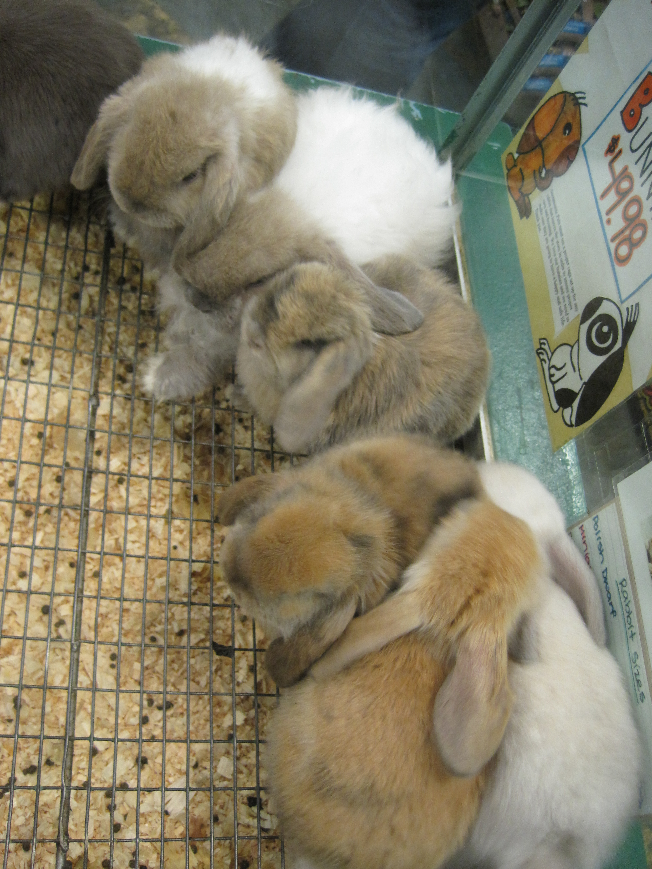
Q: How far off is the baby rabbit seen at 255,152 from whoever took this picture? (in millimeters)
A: About 543 millimeters from the camera.
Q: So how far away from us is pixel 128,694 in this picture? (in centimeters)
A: Depth: 48.4 centimeters.
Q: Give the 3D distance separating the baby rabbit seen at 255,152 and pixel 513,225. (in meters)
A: Close to 0.157 meters.
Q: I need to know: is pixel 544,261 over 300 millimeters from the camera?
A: Yes.
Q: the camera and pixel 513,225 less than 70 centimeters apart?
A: Yes.
